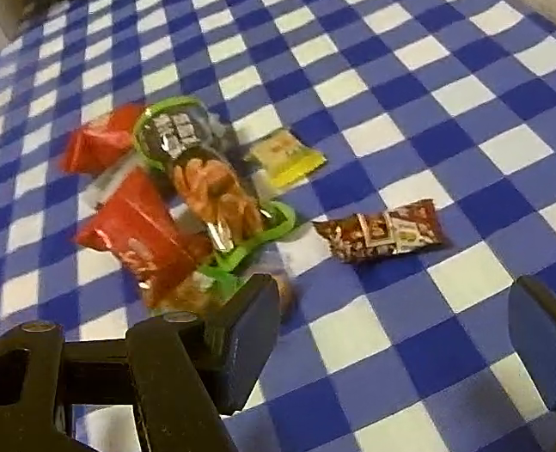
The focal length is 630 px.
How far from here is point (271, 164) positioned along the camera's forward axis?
338 millimetres

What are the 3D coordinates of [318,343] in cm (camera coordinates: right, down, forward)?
(1.6, 4.8, 26.1)

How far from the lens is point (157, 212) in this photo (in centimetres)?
31.0

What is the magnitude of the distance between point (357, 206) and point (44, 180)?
23.7 cm

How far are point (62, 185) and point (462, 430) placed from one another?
30.7 centimetres

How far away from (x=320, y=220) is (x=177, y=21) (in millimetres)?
304

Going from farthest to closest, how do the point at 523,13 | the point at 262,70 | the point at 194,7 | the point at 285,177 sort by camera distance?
the point at 194,7
the point at 262,70
the point at 523,13
the point at 285,177

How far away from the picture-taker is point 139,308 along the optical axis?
31.1cm

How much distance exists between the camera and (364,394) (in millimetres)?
237

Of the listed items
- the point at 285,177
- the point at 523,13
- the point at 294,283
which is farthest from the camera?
the point at 523,13

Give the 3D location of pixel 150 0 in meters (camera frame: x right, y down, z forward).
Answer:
(-0.130, -0.214, 0.594)

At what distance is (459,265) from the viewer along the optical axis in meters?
0.262

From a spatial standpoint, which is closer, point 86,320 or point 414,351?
point 414,351

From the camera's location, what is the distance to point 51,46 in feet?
1.961

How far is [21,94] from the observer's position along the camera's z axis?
1.792ft

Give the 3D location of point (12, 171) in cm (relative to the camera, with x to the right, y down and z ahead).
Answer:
(-20.1, -3.5, 45.4)

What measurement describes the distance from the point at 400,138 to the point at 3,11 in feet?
1.772

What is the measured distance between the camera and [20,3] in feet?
2.380

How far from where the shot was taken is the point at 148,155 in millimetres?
349

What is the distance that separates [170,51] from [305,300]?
29.2 centimetres

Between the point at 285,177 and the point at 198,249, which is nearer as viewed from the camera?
the point at 198,249

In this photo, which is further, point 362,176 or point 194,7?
point 194,7

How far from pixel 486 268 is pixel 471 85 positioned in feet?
0.427
